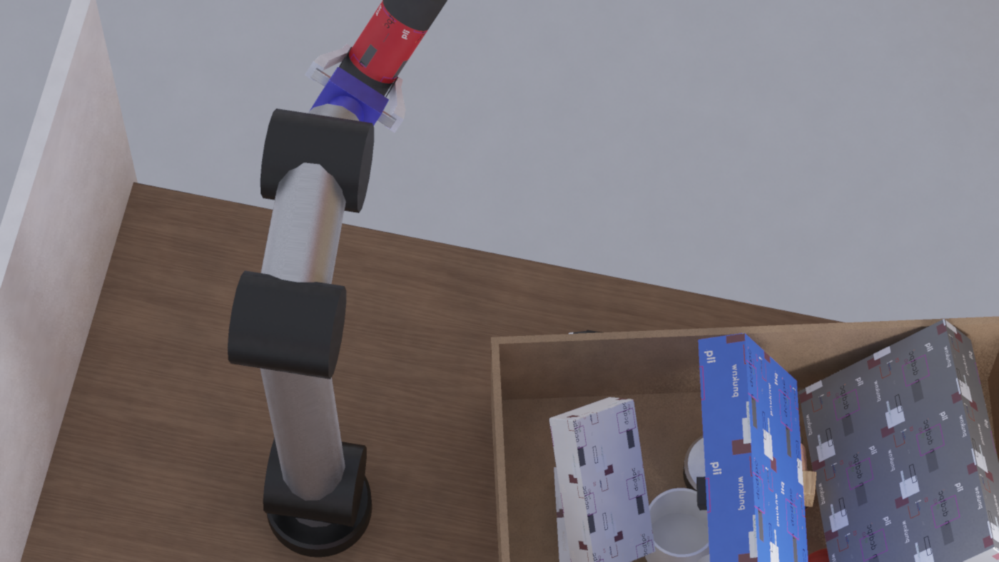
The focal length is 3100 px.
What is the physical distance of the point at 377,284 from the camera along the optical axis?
374.7 cm

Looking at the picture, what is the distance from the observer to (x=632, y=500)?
3.482 metres

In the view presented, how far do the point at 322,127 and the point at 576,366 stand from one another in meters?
0.561

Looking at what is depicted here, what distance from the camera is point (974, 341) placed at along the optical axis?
141.17 inches

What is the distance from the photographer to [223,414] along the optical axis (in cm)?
367.5

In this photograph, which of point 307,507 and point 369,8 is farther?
point 369,8

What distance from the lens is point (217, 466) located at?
11.966ft

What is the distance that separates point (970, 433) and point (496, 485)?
54.6cm

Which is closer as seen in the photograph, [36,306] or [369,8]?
[36,306]

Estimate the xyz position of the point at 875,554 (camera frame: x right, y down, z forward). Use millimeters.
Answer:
(417, 303, 3440)

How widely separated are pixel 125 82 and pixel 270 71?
21.8 cm

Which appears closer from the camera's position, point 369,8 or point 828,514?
point 828,514

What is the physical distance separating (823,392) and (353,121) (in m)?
0.715

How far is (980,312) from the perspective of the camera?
4526mm

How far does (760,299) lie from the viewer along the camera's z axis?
4534mm

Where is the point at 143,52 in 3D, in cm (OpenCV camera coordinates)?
(-54.0, -34.6, 470.3)

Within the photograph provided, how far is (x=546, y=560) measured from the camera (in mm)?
3596
